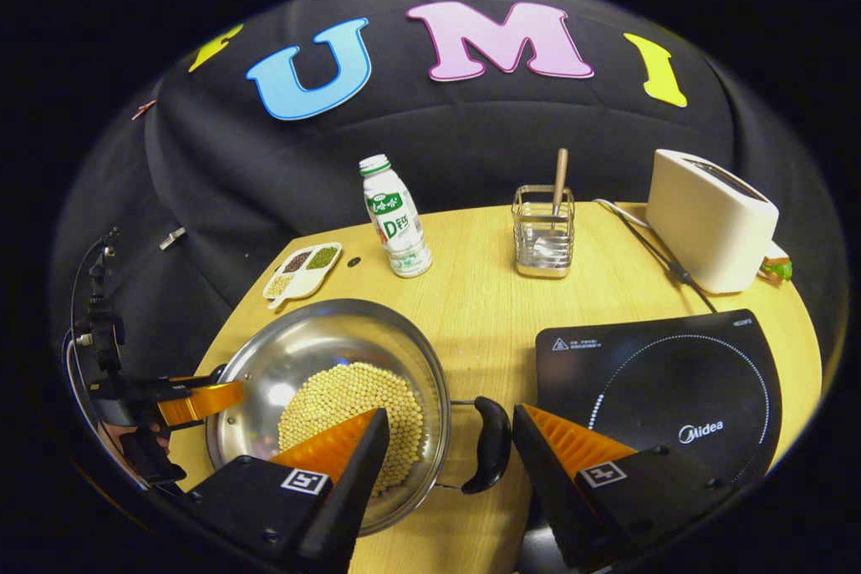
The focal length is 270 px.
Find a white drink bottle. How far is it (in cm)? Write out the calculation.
Location: (396, 218)
Edge pixels: (372, 225), (416, 206)
Apparent span = √((416 − 372)² + (225 − 206)²) = 48 px
Physical span ≈ 6.5 cm
Distance from the camera = focal length × physical span / apparent span = 270 × 6.5 / 48 = 36.6 cm
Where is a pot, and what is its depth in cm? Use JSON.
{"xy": [310, 339], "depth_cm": 27.6}
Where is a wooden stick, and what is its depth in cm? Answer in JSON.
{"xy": [561, 175], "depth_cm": 32.3}
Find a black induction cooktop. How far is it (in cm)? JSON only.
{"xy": [661, 389], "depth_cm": 15.5}
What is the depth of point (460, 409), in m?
0.245
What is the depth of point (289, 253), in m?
0.619
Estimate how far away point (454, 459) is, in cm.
20.5
